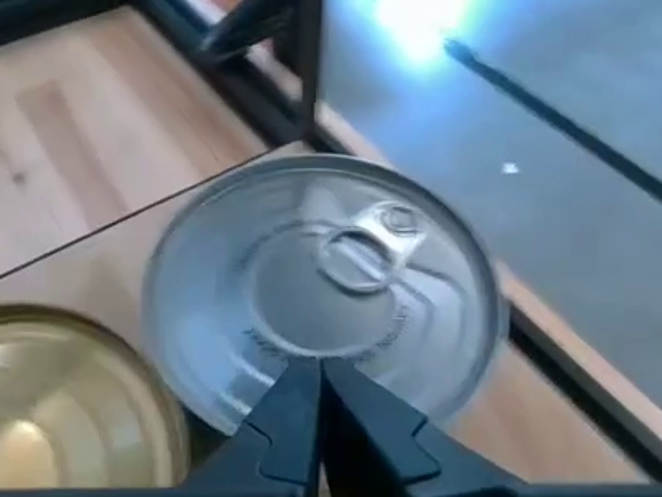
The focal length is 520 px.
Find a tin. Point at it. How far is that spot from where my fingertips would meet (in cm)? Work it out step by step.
Where the fingertips would meet: pixel (322, 377), depth ≈ 10.9 cm
Tin: pixel (319, 263), depth ≈ 13.2 cm
Ahead = object depth - fingertip depth = 13.2 - 10.9 = 2.3 cm
Right of the fingertips ≈ 0.1 cm
Down from the fingertips ≈ -2.5 cm
Straight-line distance = √(ahead² + right² + down²) = √(2.3² + 0.1² + (-2.5)²) = 3.4 cm
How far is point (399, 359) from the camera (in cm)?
12.1
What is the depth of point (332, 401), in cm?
8.8
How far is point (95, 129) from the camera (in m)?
0.275
